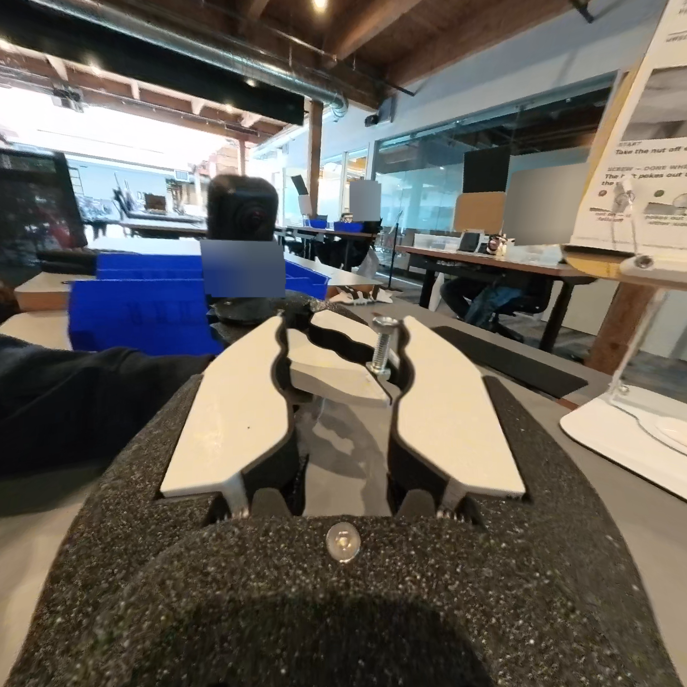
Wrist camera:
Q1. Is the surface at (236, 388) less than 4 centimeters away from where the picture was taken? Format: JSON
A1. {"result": false}

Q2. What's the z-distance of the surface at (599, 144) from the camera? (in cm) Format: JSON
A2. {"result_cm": 30.5}

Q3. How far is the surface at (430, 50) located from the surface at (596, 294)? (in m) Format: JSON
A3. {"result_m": 3.953}

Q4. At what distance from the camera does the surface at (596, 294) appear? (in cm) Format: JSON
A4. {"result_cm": 304.7}

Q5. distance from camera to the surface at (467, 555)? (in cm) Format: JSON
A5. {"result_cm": 4.7}

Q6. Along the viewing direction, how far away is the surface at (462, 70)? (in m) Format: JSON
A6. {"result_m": 3.866}

